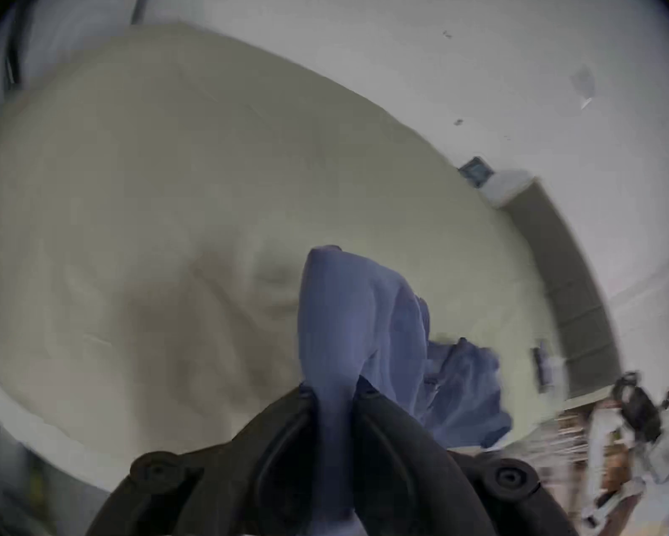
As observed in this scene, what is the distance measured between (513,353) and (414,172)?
55.8 centimetres

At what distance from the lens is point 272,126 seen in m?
0.38

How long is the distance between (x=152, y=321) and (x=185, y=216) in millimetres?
117

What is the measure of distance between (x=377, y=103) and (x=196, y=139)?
3.023 ft

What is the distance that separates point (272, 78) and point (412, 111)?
2.280 feet

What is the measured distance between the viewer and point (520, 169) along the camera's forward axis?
103.6 centimetres

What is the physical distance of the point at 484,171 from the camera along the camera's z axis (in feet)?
3.63

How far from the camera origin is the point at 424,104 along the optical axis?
34.45 inches

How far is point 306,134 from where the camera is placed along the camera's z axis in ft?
1.38

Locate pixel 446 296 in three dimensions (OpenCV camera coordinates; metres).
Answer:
(0.202, 0.051, 0.398)

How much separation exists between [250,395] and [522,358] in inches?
26.34

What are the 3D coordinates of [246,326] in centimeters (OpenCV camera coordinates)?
(-8.4, 5.5, 21.2)

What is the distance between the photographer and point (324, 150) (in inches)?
16.50

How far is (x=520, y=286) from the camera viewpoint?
0.68 m

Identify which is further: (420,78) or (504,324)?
(420,78)

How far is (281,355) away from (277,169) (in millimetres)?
258

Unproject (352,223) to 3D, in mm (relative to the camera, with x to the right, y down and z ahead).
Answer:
(27, -67, 355)

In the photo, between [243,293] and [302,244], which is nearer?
[243,293]

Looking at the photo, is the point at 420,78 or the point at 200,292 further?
the point at 420,78

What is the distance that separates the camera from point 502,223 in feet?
3.18

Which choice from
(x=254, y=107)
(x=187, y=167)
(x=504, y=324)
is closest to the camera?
(x=187, y=167)

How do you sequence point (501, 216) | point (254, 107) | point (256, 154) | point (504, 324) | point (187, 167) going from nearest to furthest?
point (187, 167), point (256, 154), point (254, 107), point (504, 324), point (501, 216)

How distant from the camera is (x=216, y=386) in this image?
17.4cm
